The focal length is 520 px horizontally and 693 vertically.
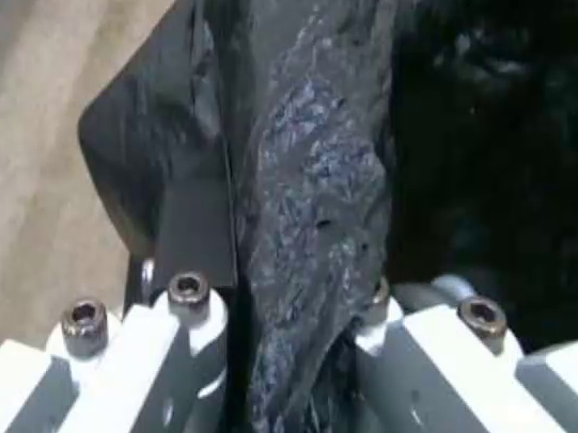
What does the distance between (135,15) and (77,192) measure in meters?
0.260

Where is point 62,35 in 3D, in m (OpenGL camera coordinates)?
(-0.329, 0.197, -0.709)

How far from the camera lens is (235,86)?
11.5cm

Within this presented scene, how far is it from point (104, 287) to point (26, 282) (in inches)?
3.36

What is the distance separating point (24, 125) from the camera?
0.625 meters

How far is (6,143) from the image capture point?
0.609m

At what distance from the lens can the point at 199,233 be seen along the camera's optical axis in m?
0.107

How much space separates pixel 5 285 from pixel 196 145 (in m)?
0.496

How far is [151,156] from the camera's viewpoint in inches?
5.38

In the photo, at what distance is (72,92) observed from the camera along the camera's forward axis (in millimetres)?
664

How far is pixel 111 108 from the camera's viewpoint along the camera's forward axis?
0.147 m

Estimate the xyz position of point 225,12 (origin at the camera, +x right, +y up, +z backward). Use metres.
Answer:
(-0.015, 0.037, -0.123)

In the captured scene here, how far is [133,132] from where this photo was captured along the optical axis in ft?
0.459

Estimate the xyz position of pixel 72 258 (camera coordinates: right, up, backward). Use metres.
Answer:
(-0.241, -0.036, -0.556)

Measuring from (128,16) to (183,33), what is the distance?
67.8cm

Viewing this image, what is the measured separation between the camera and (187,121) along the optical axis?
0.127 m
